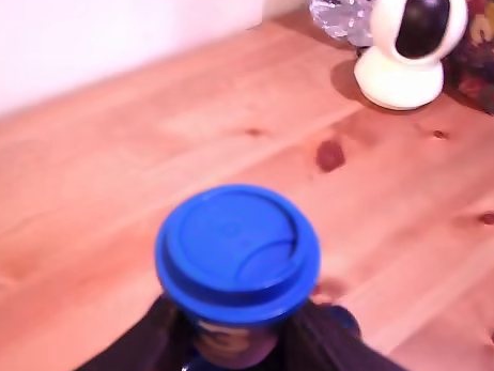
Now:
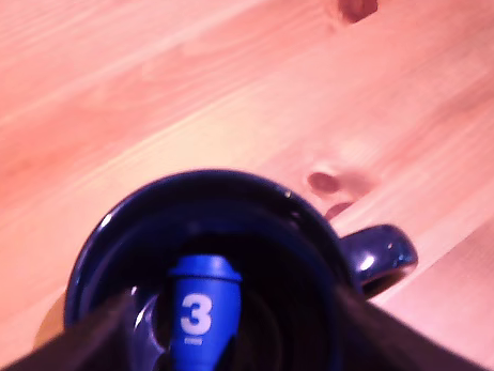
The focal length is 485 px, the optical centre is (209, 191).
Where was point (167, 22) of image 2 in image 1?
[193, 175]
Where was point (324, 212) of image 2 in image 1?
hidden
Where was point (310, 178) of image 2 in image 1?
hidden
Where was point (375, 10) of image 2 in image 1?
[344, 163]
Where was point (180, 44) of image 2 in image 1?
[202, 190]
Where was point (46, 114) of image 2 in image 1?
[107, 241]
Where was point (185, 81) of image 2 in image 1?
hidden
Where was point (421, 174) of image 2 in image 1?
[382, 281]
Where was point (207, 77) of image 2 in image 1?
hidden
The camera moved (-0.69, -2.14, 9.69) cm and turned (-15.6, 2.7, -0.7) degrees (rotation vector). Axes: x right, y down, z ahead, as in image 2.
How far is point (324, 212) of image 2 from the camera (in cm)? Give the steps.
In image 1: hidden, so can't triangulate
Depth by eye ≈ 24.5 cm
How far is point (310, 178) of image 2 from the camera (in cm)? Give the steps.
In image 1: hidden, so can't triangulate
Depth by eye ≈ 25.3 cm
